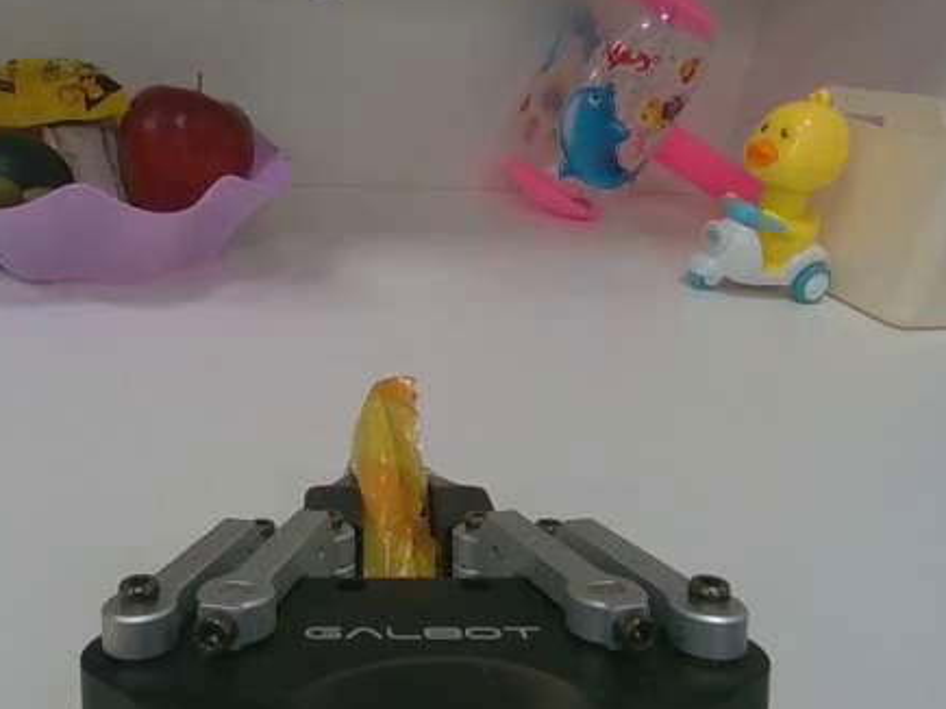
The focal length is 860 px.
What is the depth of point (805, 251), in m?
0.513
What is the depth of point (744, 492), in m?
0.325
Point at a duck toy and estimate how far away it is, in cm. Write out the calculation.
Location: (760, 246)
Opposite edges: (757, 286), (784, 105)
Size in the image = √((784 - 757)² + (286 - 105)²) = 183 px
Actual size ≈ 10.7 cm
Distance = focal length · actual size / size in the image = 860 · 10.7 / 183 = 50.3 cm
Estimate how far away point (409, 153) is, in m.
0.648
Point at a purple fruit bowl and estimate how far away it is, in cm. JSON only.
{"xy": [72, 235], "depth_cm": 38.6}
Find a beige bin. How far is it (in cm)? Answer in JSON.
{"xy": [938, 209], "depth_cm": 47.2}
